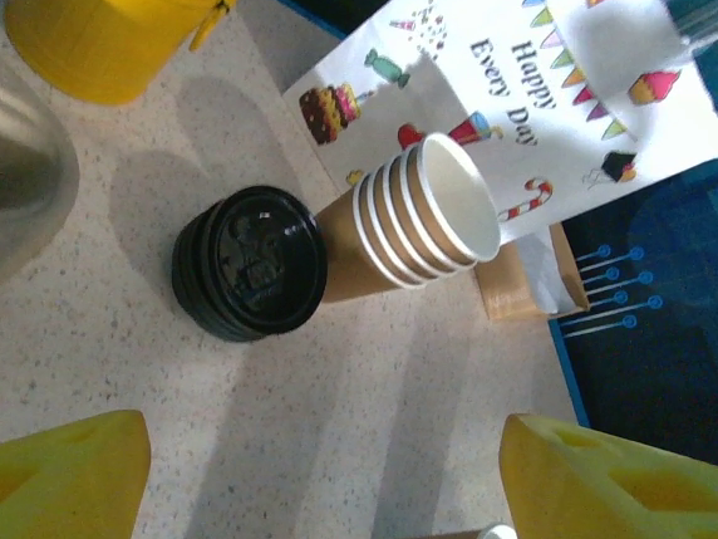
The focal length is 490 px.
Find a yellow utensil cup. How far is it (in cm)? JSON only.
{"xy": [104, 23], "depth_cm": 25.8}
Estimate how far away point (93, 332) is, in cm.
26.2
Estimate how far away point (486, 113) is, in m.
0.371
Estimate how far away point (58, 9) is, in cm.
25.8
